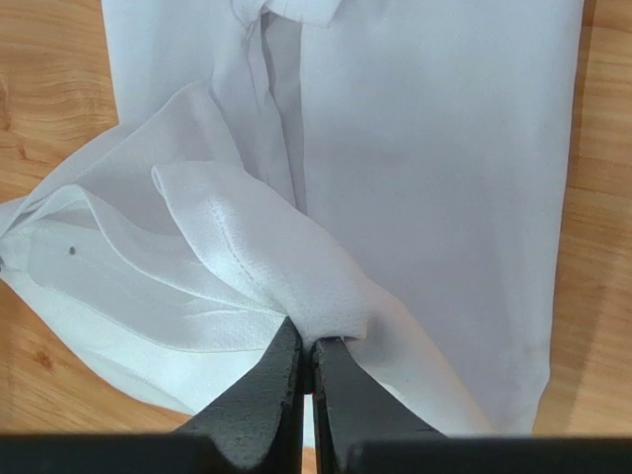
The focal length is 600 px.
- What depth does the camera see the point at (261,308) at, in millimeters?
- 163 millimeters.
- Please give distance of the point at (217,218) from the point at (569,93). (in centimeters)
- 12.7 centimeters.
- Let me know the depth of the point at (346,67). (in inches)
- 9.3 inches.
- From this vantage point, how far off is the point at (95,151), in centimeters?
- 21.4 centimeters.
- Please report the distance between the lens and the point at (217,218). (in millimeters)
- 168 millimeters.
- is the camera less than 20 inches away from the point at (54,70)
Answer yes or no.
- Yes.
